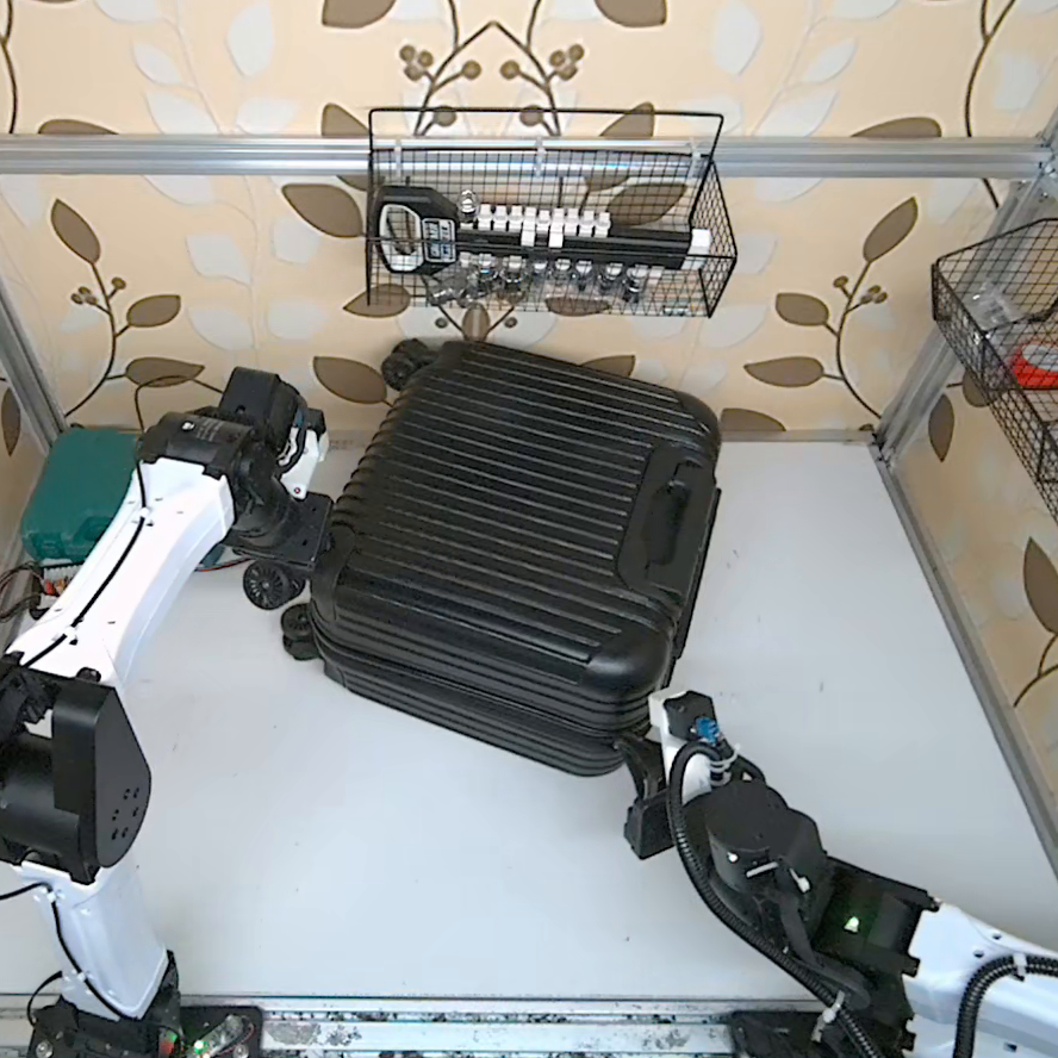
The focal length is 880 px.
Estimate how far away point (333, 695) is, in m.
0.963
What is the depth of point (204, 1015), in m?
0.768
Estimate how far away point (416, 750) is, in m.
0.932
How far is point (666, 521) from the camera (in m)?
0.902
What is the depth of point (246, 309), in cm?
111.2
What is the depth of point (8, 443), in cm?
118.2
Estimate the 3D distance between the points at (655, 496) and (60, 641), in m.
0.606
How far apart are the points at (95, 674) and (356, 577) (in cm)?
38.4
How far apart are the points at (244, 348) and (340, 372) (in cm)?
13.2
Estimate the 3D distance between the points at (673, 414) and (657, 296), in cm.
13.3
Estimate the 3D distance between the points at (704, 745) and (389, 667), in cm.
32.5
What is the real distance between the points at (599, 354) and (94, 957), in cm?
89.9
